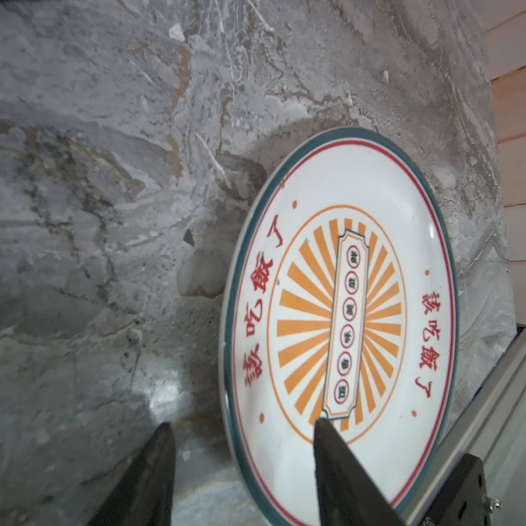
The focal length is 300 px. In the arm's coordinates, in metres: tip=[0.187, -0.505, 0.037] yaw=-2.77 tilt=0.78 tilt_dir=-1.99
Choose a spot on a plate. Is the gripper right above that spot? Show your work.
Plate: at (339, 314)
Where the gripper would land: (231, 432)
Offset right in the image ≈ 0.071 m
Offset up in the image ≈ 0.030 m
Image right, in the arm's axes = (cos(yaw), sin(yaw)) = (cos(-2.77), sin(-2.77)) = (-0.932, -0.363)
Image up, in the arm's axes = (-sin(yaw), cos(yaw)) = (0.363, -0.932)
Move = offset right × image right + offset up × image up = 0.071 × (-0.932, -0.363) + 0.030 × (0.363, -0.932) = (-0.055, -0.054) m
Target = tip + move = (0.187, -0.505) + (-0.055, -0.054) = (0.132, -0.559) m
Distance to move = √((-0.055)² + (-0.054)²) = 0.077 m
Lined up (within 0.02 m)? 0.077 ≥ 0.02, so no
